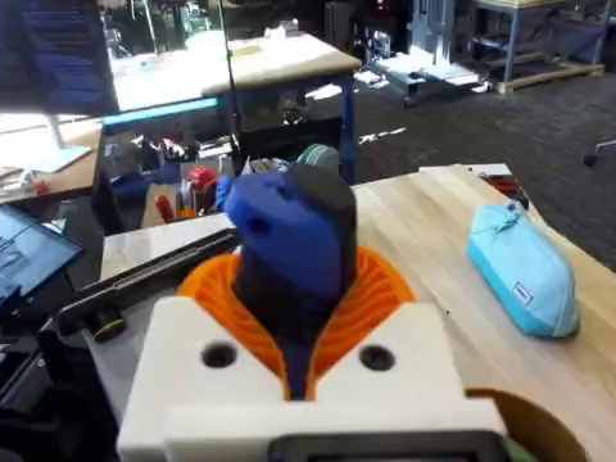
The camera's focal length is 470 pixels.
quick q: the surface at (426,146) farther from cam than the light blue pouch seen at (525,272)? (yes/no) Yes
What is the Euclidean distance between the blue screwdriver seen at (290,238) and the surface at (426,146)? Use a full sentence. Measured point to point, the blue screwdriver seen at (290,238) and the surface at (426,146) are 298.7 centimetres apart.
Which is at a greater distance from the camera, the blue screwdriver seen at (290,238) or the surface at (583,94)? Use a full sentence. Out of the blue screwdriver seen at (290,238) and the surface at (583,94), the one further from the camera is the surface at (583,94).
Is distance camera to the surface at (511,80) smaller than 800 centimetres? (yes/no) Yes
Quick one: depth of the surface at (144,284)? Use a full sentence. The camera is separated from the surface at (144,284) by 27.8 centimetres.
